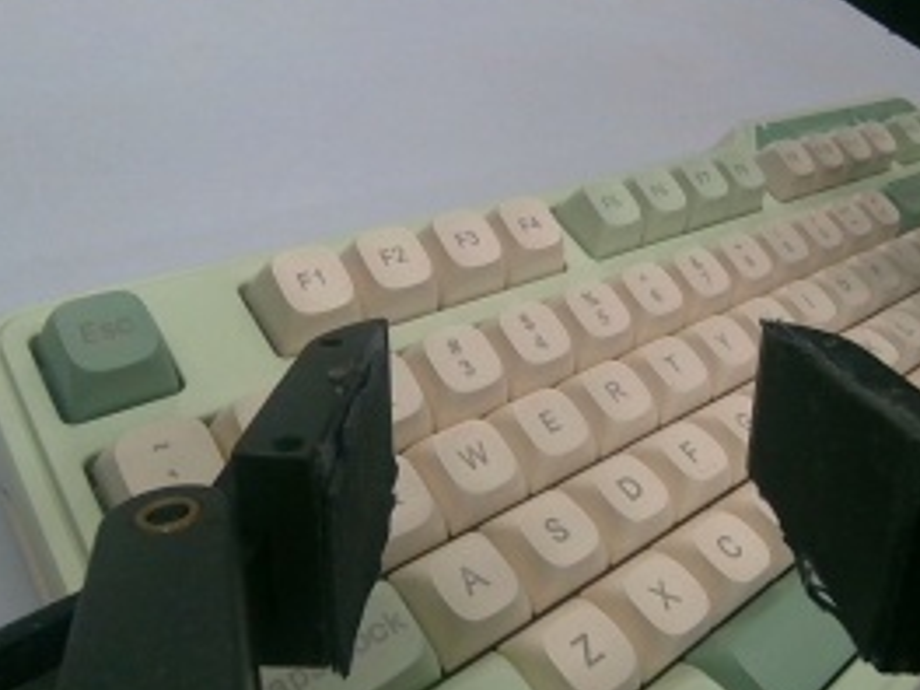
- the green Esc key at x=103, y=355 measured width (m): 0.019
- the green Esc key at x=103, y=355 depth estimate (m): 0.122
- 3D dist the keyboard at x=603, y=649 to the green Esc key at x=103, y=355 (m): 0.092
